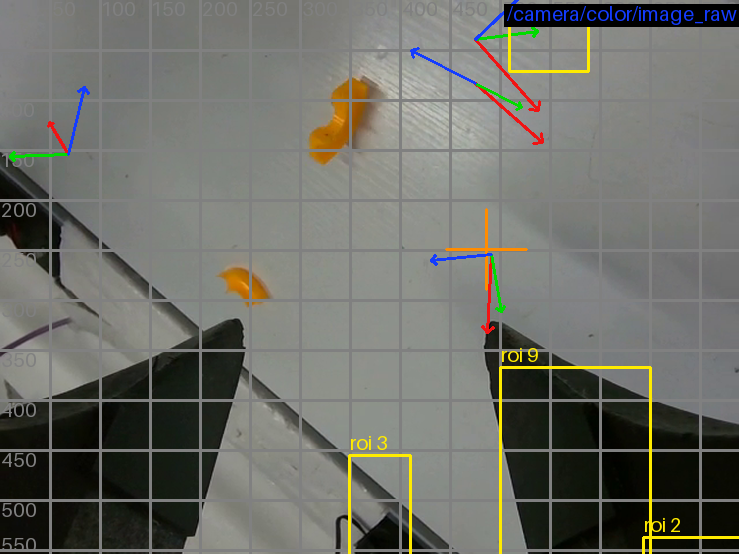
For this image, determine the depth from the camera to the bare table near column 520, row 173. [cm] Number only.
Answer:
20.5
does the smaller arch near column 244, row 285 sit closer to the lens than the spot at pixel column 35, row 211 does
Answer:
yes
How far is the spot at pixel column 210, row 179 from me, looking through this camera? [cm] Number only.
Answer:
31.1
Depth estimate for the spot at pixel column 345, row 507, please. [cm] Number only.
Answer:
39.0
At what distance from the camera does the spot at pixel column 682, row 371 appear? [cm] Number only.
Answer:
20.5
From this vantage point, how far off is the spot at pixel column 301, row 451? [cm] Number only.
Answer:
38.9
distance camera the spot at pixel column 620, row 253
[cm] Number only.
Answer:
19.7
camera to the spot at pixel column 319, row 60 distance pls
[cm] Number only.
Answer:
23.2
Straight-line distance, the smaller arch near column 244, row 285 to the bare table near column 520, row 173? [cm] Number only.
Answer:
21.3
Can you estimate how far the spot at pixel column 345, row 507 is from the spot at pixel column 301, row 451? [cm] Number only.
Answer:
6.2
